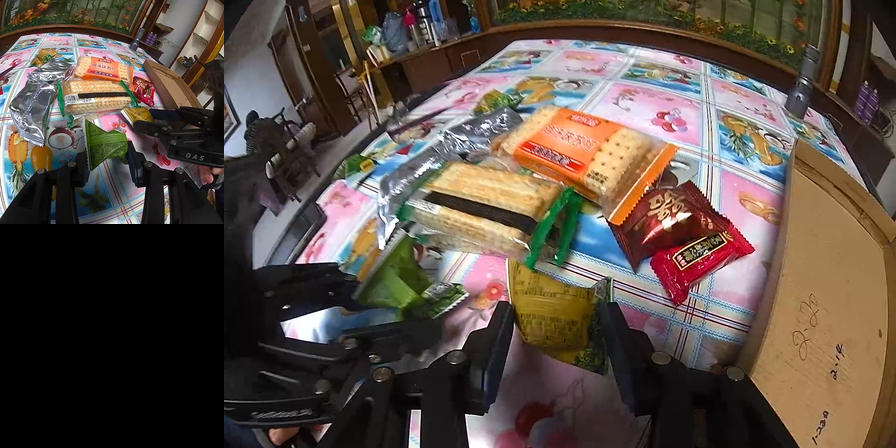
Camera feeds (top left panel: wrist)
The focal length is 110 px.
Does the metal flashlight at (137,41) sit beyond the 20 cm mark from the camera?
Yep

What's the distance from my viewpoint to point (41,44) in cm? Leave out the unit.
28.2

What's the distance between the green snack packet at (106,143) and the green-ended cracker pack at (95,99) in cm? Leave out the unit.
5.7

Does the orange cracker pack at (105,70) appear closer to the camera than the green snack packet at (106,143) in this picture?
Nope

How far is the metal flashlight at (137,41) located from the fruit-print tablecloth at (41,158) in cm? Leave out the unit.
64.9

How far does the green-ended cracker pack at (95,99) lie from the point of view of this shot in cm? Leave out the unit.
12.7

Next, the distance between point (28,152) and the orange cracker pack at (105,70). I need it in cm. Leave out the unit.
18.2

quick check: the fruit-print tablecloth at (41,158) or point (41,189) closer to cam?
point (41,189)

